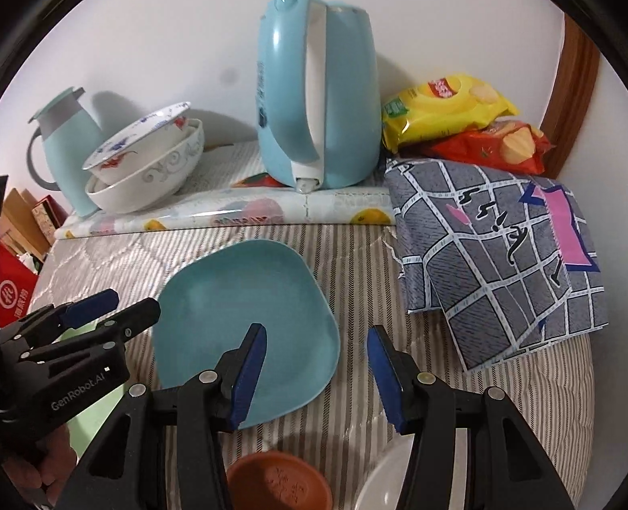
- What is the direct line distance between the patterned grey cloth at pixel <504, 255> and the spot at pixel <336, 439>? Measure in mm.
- 202 millimeters
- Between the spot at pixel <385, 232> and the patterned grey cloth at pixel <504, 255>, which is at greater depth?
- the spot at pixel <385, 232>
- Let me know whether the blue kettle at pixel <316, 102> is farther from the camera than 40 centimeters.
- nope
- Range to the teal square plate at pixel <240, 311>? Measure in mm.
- 197 millimeters
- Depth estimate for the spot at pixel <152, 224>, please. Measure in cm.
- 25.1 centimeters
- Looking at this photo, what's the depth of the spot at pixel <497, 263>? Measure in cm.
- 15.8 centimeters
